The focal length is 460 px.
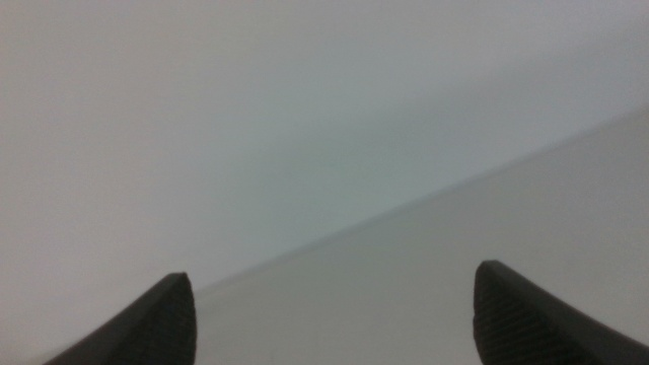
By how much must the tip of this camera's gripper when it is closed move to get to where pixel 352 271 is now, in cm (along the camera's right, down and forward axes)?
(2.6, 8.3, 47.4)

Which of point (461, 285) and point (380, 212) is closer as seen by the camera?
point (461, 285)

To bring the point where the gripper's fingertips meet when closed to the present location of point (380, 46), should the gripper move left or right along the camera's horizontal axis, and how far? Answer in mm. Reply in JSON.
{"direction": "right", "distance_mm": 51}

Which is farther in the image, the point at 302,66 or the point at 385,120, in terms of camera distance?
the point at 385,120

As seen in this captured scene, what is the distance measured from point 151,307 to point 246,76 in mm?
391

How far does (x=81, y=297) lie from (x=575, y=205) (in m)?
0.623

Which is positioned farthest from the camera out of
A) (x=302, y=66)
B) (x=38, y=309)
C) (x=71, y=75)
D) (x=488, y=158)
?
(x=488, y=158)

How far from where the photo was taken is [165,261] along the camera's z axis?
546 mm

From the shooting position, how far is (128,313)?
93 mm

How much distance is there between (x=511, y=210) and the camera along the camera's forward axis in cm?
61.7

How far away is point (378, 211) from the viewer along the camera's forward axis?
2.049 feet

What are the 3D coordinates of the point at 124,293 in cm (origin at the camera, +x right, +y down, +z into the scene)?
(-24.7, 13.1, 55.5)

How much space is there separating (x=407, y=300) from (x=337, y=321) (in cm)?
8.7

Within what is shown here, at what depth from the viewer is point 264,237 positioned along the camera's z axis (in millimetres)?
580

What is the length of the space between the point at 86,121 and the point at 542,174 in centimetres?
57.3

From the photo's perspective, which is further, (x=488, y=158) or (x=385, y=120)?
(x=488, y=158)

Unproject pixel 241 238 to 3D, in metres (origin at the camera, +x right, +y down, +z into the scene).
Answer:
(-0.108, 0.067, 0.568)

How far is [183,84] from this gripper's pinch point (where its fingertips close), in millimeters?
376

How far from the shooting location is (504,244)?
579 mm

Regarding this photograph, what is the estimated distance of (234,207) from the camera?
20.98 inches

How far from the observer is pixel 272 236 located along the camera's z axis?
584 millimetres

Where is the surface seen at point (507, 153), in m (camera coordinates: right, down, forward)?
(0.251, -0.044, 0.649)

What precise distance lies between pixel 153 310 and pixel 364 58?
43.3 centimetres

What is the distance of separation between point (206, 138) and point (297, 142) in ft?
0.325

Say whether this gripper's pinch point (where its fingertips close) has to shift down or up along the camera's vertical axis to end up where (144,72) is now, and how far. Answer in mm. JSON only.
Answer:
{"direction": "up", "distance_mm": 133}

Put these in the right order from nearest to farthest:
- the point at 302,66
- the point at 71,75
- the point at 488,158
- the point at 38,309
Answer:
the point at 71,75 < the point at 302,66 < the point at 38,309 < the point at 488,158

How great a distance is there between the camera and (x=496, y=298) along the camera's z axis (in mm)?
105
